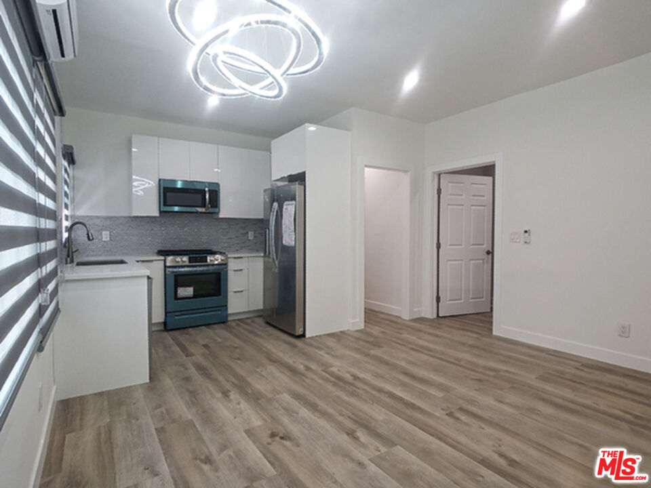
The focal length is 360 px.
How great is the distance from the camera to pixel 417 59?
299cm

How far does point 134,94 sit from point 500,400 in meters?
4.41

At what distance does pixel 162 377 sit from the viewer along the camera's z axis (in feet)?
9.41

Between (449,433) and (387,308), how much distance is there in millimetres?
3045

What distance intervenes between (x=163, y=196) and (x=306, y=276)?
6.74 ft

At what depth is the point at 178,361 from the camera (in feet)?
10.6

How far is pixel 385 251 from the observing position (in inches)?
203

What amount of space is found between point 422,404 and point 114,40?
3.49 metres

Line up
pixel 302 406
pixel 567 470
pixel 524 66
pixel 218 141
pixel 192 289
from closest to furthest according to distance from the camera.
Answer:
pixel 567 470, pixel 302 406, pixel 524 66, pixel 192 289, pixel 218 141

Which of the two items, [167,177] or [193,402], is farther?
[167,177]

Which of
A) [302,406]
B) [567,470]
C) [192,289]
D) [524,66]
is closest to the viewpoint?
[567,470]

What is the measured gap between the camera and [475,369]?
3.07 meters

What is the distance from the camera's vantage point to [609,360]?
3.20 m

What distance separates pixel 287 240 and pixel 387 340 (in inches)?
61.6

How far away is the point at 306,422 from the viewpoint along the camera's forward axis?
2215 millimetres

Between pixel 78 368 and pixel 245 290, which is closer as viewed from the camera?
pixel 78 368

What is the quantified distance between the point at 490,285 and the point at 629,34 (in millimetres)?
3519

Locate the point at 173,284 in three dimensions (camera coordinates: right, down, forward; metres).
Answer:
(-1.80, 0.48, 4.22)

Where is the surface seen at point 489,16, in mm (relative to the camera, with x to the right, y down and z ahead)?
(1109, -1534, 2400)

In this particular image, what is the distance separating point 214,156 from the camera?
15.7 ft

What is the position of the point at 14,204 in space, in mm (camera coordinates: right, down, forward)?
(-1061, -135, 1215)

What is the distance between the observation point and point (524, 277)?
151 inches

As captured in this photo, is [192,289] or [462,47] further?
[192,289]
